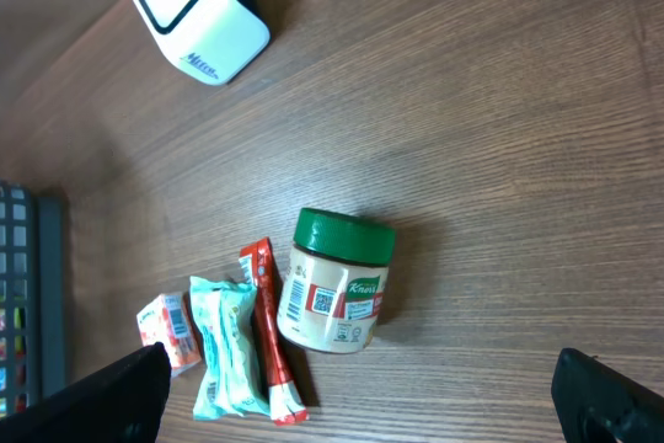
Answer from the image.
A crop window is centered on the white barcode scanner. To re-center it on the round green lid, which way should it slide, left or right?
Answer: right
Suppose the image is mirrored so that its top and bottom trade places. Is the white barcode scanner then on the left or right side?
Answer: left
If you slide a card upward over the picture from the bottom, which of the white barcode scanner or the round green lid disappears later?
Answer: the white barcode scanner
